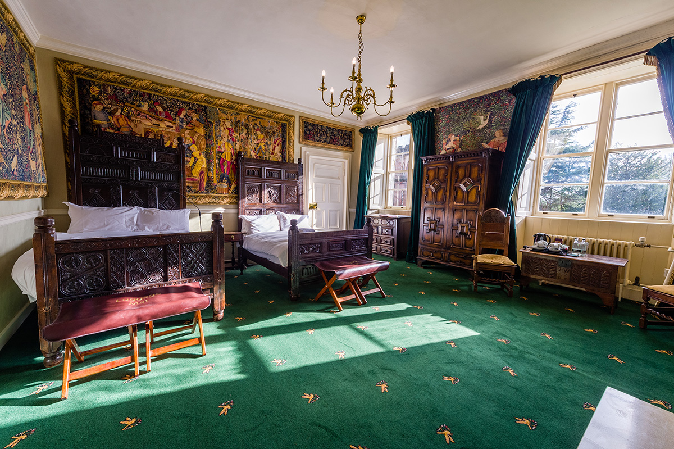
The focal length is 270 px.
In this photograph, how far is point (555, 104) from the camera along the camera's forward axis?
4.59m

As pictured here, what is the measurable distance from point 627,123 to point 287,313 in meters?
5.43

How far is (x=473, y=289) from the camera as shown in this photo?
4.18 m

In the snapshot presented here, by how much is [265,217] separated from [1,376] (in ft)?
12.3

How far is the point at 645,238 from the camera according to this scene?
143 inches

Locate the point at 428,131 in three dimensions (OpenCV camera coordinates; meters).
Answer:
(1.93, -1.95, 5.70)

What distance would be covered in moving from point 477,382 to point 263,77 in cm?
528

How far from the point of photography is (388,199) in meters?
7.29

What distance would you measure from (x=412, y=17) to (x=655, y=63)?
2.96 m

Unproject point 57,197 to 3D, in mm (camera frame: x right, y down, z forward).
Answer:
(-4086, -394, 3961)

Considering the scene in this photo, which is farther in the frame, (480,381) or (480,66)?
(480,66)

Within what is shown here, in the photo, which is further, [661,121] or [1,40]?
[661,121]

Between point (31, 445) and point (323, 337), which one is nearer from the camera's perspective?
point (31, 445)

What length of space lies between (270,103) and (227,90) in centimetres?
91

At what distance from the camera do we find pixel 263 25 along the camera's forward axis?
3.36 meters

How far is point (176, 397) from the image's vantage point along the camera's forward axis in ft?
5.97

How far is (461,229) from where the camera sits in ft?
15.8

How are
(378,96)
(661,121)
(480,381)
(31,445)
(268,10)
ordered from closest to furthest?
(31,445)
(480,381)
(268,10)
(661,121)
(378,96)

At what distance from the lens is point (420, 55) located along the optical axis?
4.02m

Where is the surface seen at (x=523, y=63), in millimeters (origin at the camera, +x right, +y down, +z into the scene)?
(2903, -2506, 4211)

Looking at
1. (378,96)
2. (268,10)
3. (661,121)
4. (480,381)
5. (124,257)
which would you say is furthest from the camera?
(378,96)

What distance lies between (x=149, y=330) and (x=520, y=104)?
581cm

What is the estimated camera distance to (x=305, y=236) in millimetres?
3691
